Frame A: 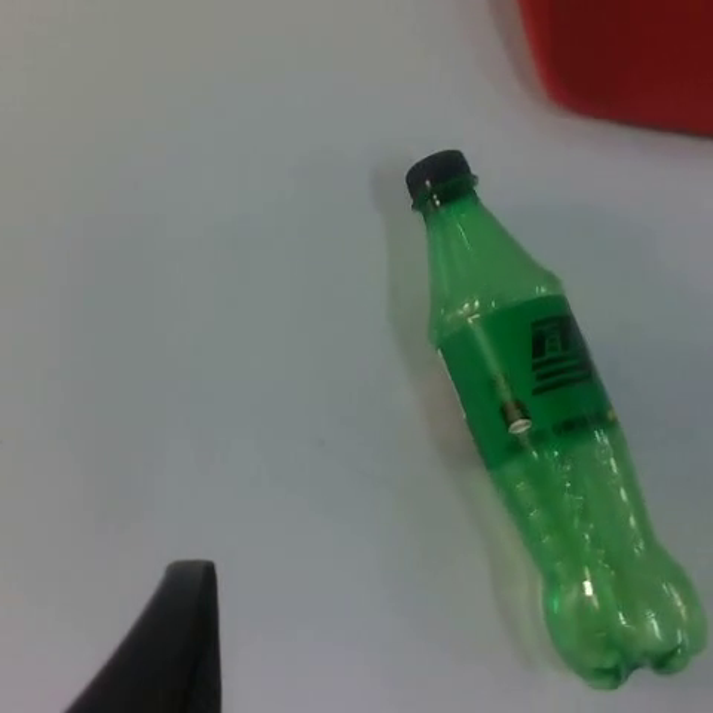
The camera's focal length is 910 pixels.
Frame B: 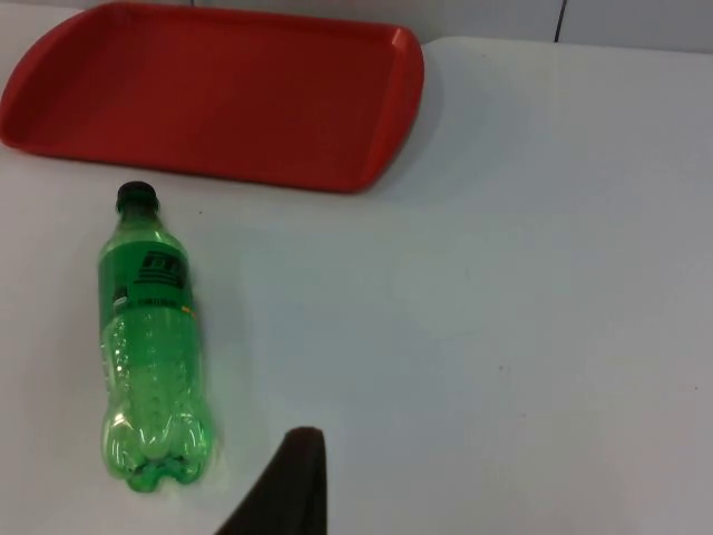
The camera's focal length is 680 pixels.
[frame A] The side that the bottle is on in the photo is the right.
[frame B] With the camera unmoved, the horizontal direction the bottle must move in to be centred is right.
